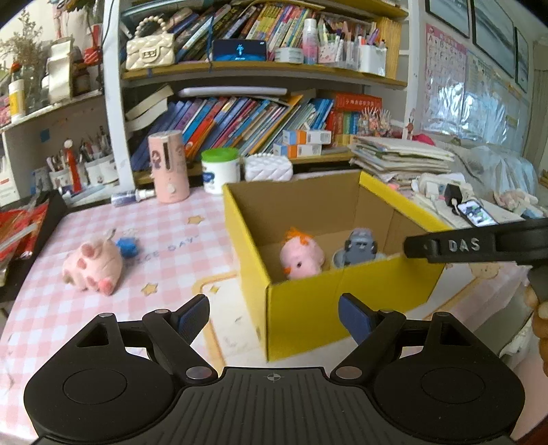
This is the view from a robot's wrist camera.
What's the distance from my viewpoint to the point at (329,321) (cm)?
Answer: 24.2
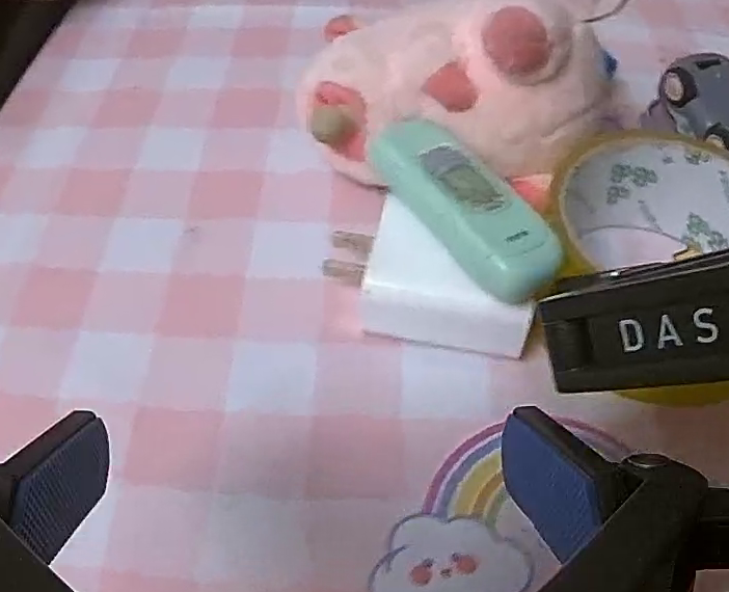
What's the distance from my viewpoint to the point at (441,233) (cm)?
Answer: 22.6
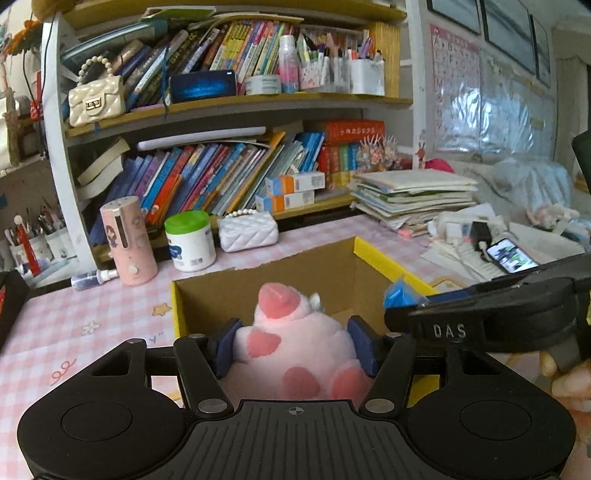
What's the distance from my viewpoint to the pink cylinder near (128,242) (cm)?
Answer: 47.1
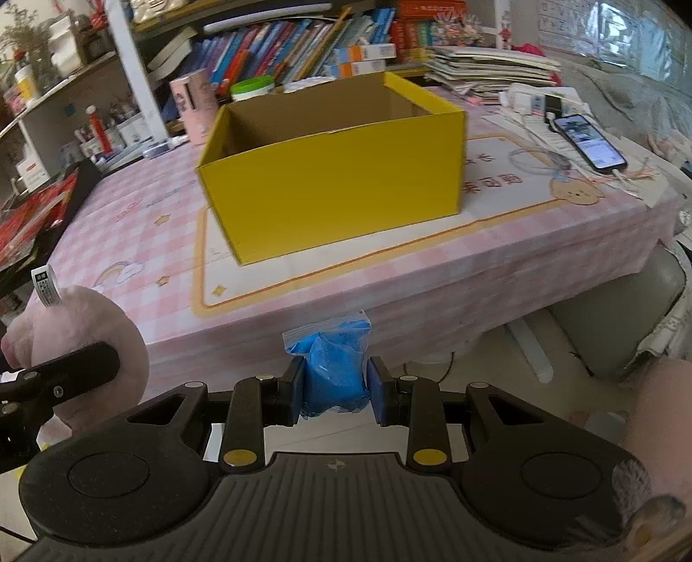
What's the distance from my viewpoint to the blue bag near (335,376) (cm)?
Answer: 12.8
